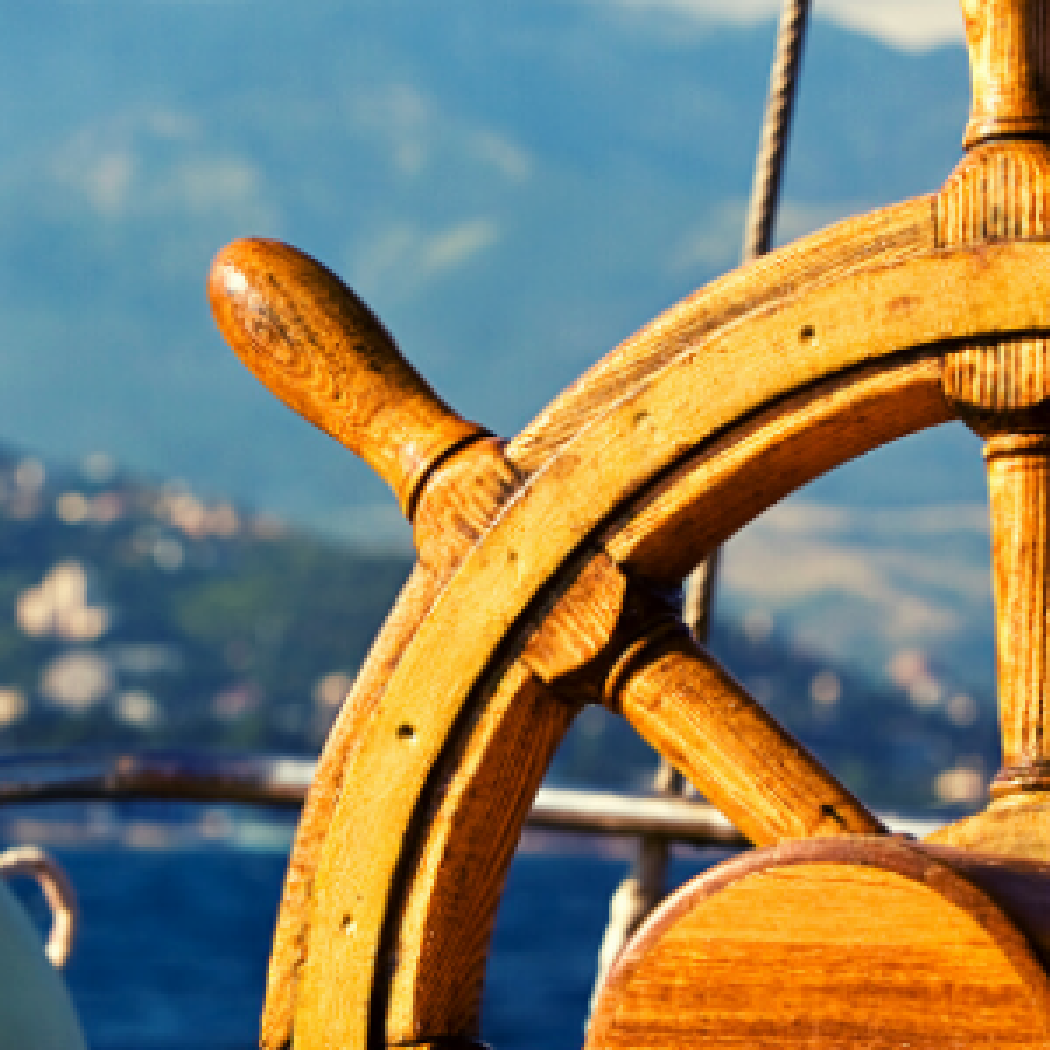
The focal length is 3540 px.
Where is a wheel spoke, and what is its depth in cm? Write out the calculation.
Location: (687, 708)
Edge pixels: (561, 600), (845, 834)
Apparent size = sqrt((845 - 561)^2 + (834 - 600)^2) = 368 px
True size ≈ 19.0 cm
Depth = focal length * true size / apparent size = 3540 * 19.0 / 368 = 182.8 cm
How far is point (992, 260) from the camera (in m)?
1.724
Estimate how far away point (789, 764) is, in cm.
182.4
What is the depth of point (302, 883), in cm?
185.4
